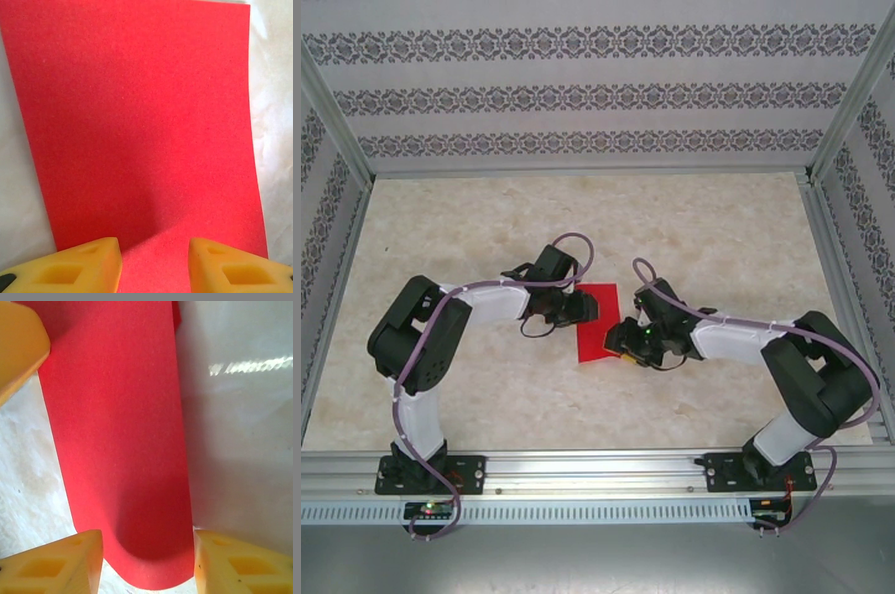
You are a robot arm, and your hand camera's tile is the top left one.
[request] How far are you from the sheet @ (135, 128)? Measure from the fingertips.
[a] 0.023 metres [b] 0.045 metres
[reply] [b]
